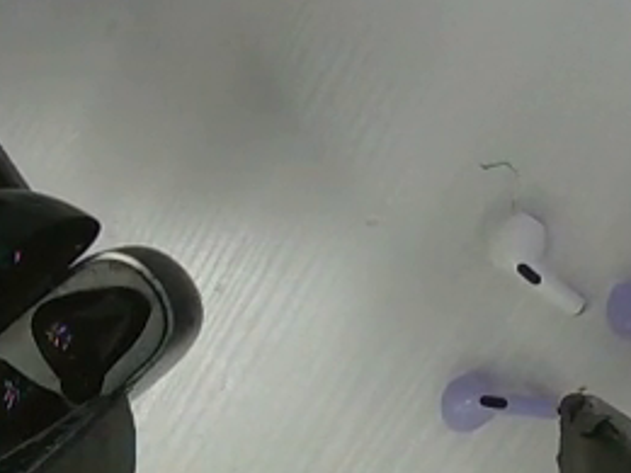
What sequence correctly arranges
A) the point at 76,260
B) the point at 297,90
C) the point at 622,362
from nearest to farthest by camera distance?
the point at 76,260, the point at 622,362, the point at 297,90

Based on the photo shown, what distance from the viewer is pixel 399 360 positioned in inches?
10.93

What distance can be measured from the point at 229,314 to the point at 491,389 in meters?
0.082

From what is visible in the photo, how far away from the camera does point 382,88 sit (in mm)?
277

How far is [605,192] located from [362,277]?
7.3cm

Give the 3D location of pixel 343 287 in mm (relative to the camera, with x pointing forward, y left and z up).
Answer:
(281, -8, -15)

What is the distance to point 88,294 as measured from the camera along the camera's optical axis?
0.472ft

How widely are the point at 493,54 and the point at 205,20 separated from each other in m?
0.086

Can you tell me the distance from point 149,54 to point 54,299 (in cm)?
16.3

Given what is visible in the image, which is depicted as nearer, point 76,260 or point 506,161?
point 76,260

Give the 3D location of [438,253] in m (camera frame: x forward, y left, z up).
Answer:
(0.274, -0.036, -0.005)

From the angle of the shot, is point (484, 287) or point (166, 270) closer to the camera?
point (166, 270)

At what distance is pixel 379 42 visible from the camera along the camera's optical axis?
276mm

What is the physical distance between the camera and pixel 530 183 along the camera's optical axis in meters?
0.267

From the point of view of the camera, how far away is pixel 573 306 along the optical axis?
26.1 cm

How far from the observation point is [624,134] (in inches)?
10.27

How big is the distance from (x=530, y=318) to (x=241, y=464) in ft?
0.325

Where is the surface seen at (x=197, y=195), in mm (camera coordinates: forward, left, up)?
(291, 35, 12)

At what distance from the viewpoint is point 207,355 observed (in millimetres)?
292

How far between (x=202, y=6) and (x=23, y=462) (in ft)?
0.658

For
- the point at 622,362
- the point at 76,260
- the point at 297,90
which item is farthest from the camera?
the point at 297,90

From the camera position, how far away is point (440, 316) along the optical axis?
0.274 m
